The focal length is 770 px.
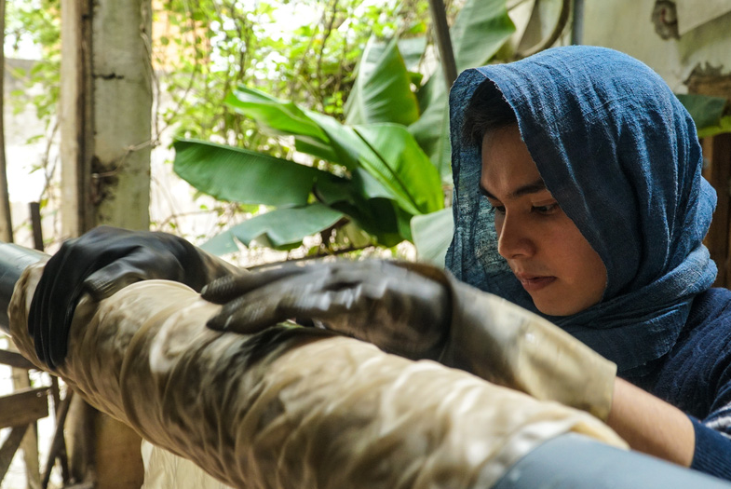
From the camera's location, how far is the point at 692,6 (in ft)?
10.6

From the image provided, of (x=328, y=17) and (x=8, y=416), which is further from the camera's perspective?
(x=328, y=17)

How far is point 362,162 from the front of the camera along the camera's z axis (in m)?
3.23

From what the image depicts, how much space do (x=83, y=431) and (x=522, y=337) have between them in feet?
11.0

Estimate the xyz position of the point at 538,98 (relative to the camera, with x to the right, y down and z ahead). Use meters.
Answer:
(0.26, -0.22, 1.16)

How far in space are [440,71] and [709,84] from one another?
118 cm

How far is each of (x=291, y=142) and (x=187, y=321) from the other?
4220 mm

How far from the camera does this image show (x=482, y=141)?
1366 mm

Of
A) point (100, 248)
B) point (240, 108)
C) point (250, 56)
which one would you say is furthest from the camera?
point (250, 56)

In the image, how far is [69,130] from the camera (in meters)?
3.22

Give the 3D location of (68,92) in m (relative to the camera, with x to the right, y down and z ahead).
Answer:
(-1.21, -0.62, 3.22)

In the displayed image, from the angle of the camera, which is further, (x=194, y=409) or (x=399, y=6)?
(x=399, y=6)

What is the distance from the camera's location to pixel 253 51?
15.1ft

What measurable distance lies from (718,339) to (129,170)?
2.73 m

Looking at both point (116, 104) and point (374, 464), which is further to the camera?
point (116, 104)

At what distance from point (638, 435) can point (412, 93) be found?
3.08m

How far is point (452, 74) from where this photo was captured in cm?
284

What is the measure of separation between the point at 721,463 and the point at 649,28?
315 cm

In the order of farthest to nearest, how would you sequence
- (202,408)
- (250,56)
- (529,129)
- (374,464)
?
(250,56)
(529,129)
(202,408)
(374,464)

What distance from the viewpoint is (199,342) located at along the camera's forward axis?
1.55 feet

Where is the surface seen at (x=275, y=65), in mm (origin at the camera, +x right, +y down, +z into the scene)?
(-554, -1099, 4818)

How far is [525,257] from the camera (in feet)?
4.00

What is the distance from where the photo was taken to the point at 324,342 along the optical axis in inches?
16.9
